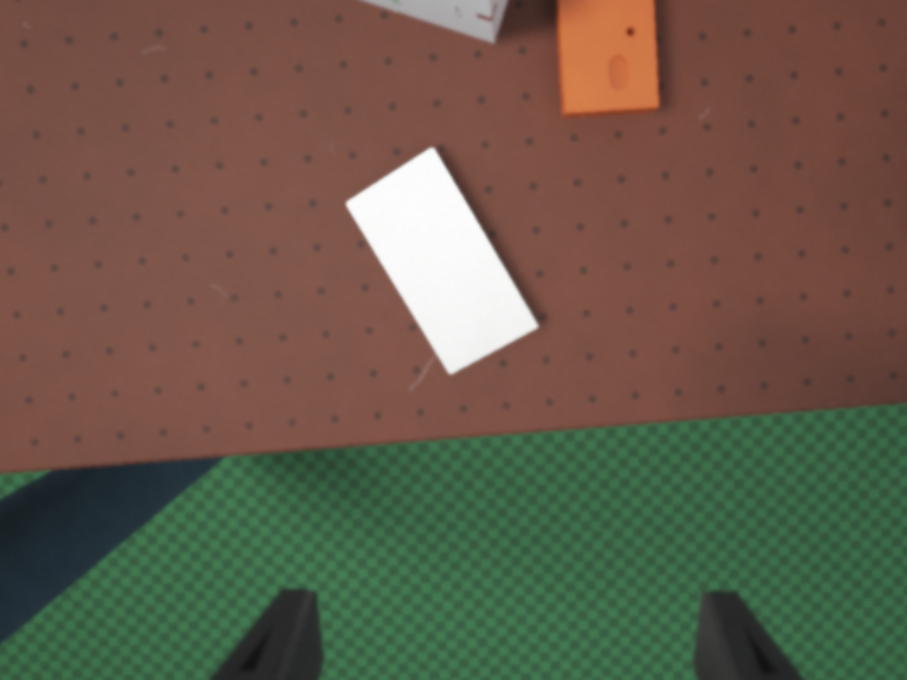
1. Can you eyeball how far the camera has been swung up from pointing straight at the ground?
approx. 11°
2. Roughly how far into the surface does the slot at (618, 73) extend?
approx. 3 millimetres
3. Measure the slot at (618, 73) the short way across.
approx. 9 millimetres
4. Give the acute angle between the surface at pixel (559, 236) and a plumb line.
approx. 90°
